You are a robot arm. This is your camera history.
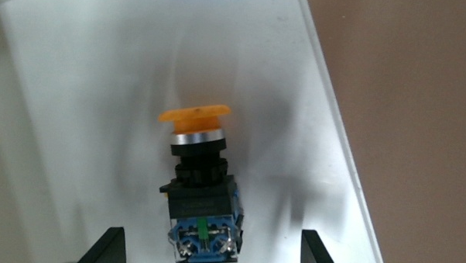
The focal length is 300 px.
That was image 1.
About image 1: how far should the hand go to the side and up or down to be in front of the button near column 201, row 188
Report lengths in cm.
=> left: 0.7; up: 3.0
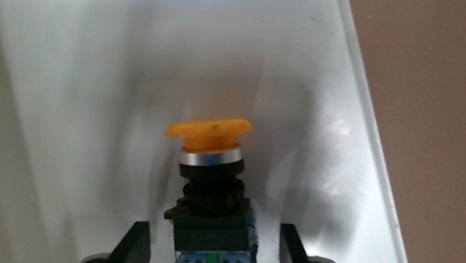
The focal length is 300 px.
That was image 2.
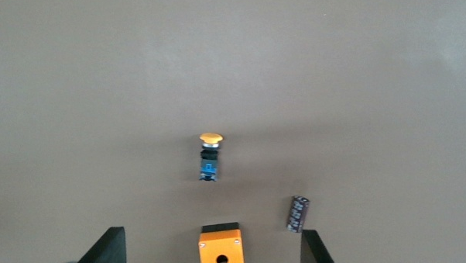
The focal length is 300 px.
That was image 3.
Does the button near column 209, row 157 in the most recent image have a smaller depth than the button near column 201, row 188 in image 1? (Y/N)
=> N.
